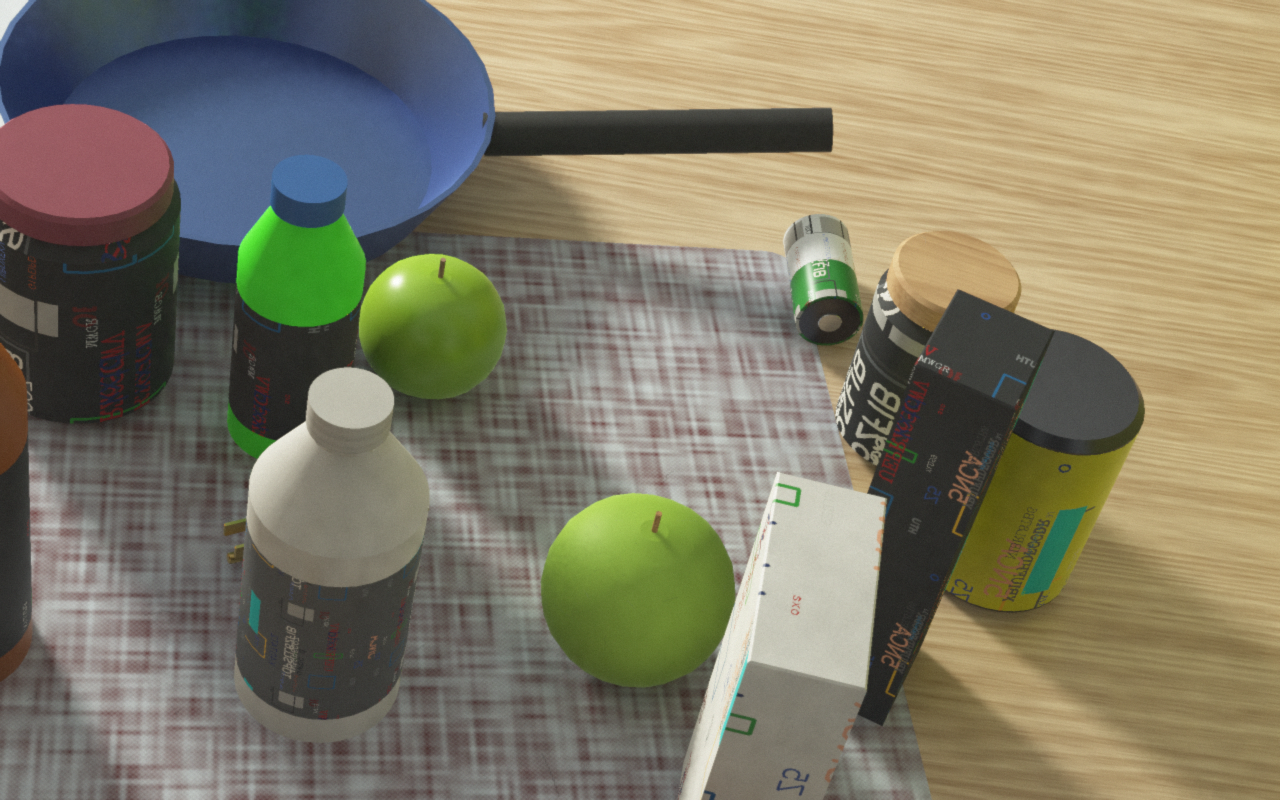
<question>So how far away from us is the bottle at (330, 565) in this picture? Roughly is fine.</question>
<answer>789 millimeters</answer>
<question>The box at (942, 471) from the bottle at (330, 565), distance? Roughly is fine.</question>
<answer>227 millimeters</answer>
<question>Along the camera's depth axis, how much farther is pixel (78, 101) than the box at (942, 471)? Roughly is fine.</question>
<answer>284 millimeters</answer>
<question>Please report the distance between the lens and pixel (269, 502). Roughly is fine.</question>
<answer>791 millimeters</answer>
<question>Which of the two, pixel (1119, 251) or the can at (1050, 479), is further from the camera?</question>
<answer>pixel (1119, 251)</answer>
<question>How much more remote from the camera is pixel (0, 16) than pixel (805, 338)? Roughly is fine.</question>
<answer>1496 millimeters</answer>
<question>Guess how far pixel (591, 397) is from the lens. Roughly is fine.</question>
<answer>1026 millimeters</answer>
<question>For the log: distance between the can at (1050, 479) and pixel (269, 502)? Roughly is fine.</question>
<answer>325 millimeters</answer>
